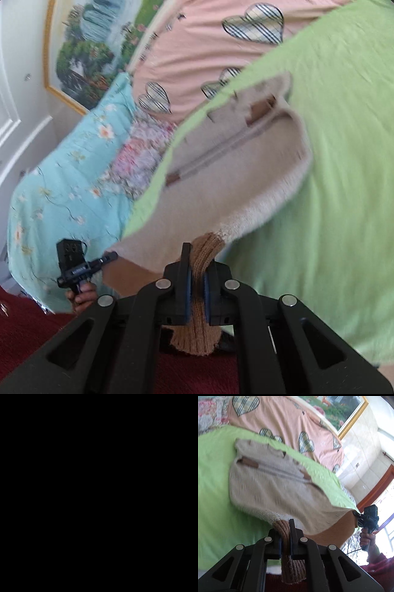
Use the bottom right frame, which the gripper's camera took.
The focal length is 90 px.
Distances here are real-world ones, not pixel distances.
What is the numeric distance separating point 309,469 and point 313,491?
30.5 cm

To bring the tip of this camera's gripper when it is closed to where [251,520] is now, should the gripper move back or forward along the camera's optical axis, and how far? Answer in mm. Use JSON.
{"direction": "forward", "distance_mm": 72}

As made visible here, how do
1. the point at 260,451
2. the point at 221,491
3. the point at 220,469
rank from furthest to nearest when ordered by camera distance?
the point at 260,451 → the point at 220,469 → the point at 221,491

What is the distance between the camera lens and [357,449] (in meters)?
1.200

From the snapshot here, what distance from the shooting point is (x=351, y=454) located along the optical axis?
1251mm

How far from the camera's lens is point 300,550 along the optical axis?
0.068 m

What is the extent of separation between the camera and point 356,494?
1884 millimetres

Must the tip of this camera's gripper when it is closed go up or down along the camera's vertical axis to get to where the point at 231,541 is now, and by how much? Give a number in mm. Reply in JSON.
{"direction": "down", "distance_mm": 59}

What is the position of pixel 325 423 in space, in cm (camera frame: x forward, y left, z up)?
(76.7, -34.8, 76.9)

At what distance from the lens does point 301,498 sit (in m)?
0.378

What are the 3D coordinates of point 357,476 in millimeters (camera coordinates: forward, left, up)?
(1730, -1372, 396)

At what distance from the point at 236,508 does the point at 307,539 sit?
0.633 ft

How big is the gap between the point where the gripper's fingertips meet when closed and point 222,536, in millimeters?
140

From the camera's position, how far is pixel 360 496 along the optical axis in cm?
180.0

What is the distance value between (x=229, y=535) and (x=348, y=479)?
2068 mm

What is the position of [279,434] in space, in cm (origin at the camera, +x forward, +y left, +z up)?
(61.8, 11.7, 47.4)

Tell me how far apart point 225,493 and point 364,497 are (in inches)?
91.94

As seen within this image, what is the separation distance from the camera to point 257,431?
54.5cm

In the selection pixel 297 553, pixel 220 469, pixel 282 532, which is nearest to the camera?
pixel 297 553

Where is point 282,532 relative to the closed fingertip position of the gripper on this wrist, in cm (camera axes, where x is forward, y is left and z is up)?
(-4.1, -0.1, 0.0)

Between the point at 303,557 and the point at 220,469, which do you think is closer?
the point at 303,557

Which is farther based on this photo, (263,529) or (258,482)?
(258,482)

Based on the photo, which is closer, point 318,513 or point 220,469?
point 220,469

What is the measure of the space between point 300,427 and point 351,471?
56.04 inches

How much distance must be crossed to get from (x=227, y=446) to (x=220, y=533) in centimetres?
39.6

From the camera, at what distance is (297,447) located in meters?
0.753

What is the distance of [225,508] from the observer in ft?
0.564
